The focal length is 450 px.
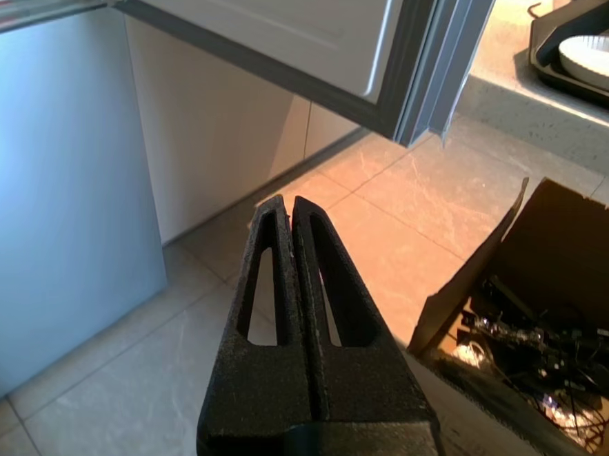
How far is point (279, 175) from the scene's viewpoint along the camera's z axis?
4.991 feet

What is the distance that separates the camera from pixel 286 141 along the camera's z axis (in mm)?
1426

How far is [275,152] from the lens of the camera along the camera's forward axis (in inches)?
55.53

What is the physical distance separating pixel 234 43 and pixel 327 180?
1214mm

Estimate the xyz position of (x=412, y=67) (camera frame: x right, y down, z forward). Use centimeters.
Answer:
(8.5, -12.8, 36.7)

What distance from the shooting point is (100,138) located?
789 millimetres

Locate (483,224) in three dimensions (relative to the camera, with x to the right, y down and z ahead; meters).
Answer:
(0.594, -0.013, 1.578)

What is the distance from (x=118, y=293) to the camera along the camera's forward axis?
1067 millimetres

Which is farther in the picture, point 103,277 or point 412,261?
point 412,261

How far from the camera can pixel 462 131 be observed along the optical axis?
1.978 metres

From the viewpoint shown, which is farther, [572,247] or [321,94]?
[572,247]

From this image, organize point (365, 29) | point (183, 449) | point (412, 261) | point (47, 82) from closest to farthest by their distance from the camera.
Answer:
point (365, 29) < point (47, 82) < point (183, 449) < point (412, 261)

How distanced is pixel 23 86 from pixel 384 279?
1.055 meters

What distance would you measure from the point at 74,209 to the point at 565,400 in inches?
48.73

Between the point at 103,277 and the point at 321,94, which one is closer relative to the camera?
the point at 321,94

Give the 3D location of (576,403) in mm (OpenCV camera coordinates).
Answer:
(662, 433, 1175)

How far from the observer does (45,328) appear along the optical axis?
93.6 centimetres

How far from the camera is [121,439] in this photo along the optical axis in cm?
95.4

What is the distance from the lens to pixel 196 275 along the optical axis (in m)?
1.287

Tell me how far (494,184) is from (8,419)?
5.572 ft

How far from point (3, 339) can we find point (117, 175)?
42.0 cm

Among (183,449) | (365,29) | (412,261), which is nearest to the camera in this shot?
(365,29)

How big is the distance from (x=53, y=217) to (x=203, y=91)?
44.3cm
